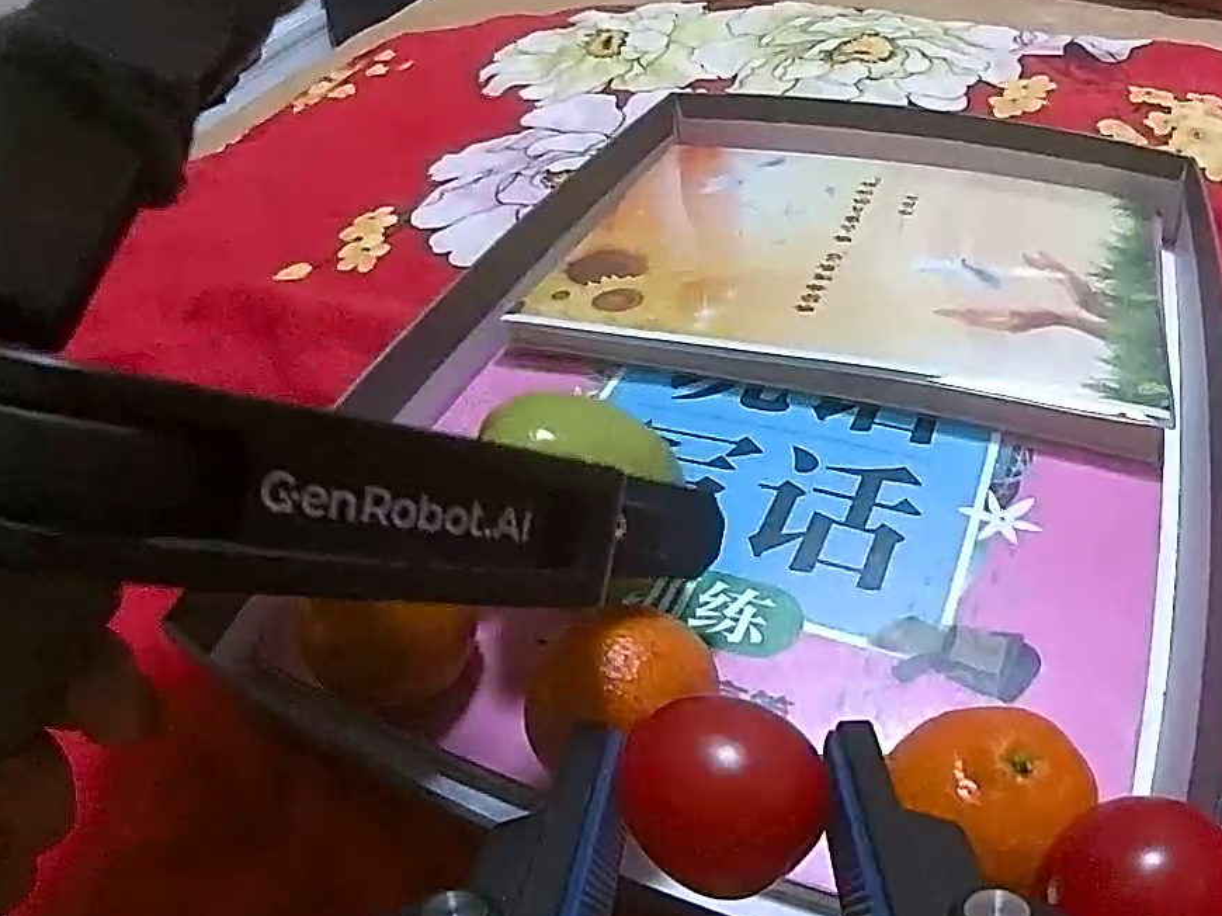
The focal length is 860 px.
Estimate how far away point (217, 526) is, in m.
0.07
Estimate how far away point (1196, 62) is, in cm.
36.1
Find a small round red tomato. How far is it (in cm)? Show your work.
Location: (719, 781)
Endpoints: (646, 717), (794, 865)
Span in the image = sqrt((794 - 646)**2 + (865 - 717)**2) = 209 px
Physical span ~ 2.7 cm
Distance from the camera = focal length * physical span / span in the image = 860 * 2.7 / 209 = 11.1 cm
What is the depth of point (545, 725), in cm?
14.9
